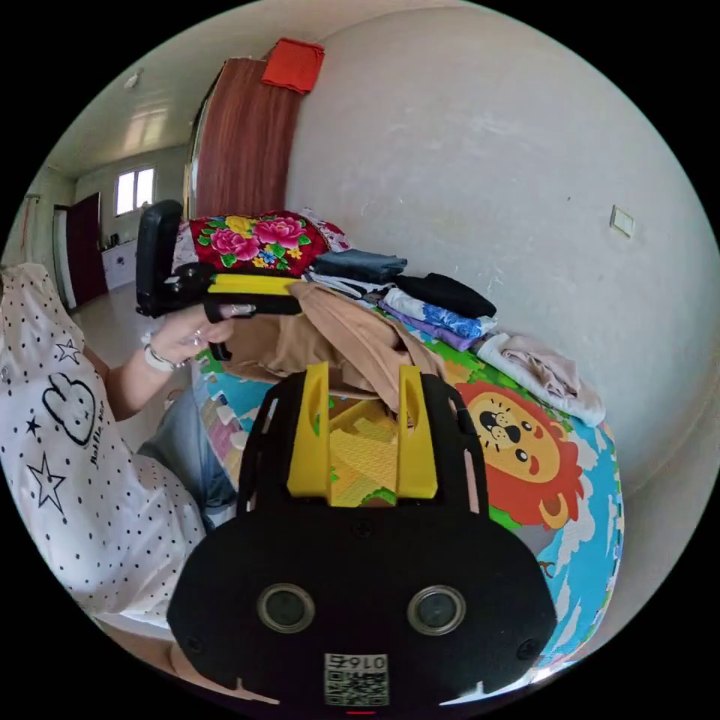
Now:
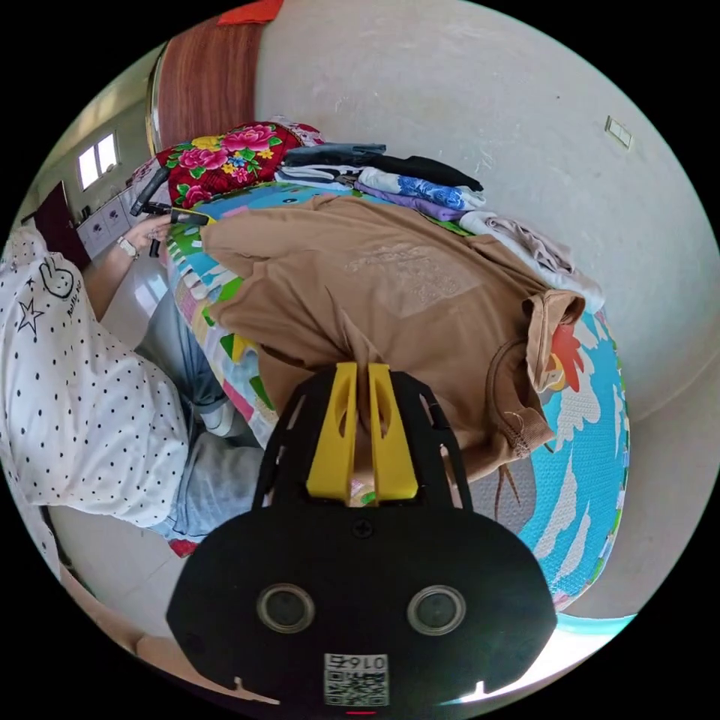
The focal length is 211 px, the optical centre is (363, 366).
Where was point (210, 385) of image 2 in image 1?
[220, 487]
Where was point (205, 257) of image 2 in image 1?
[240, 388]
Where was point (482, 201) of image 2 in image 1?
[495, 322]
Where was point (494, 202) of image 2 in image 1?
[504, 319]
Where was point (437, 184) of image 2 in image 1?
[461, 317]
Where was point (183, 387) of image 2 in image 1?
[199, 496]
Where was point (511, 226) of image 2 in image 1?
[525, 357]
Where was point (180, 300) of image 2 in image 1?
[210, 428]
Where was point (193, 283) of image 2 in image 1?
[228, 420]
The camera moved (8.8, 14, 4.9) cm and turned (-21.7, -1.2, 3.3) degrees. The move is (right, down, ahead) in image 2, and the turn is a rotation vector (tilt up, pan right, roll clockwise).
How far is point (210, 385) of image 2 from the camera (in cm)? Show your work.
Same point in image 1: (220, 487)
Lens distortion: too large to triangulate
Depth ≈ 63.4 cm
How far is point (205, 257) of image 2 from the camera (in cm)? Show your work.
Same point in image 1: (240, 388)
Lens distortion: too large to triangulate
Depth ≈ 33.9 cm
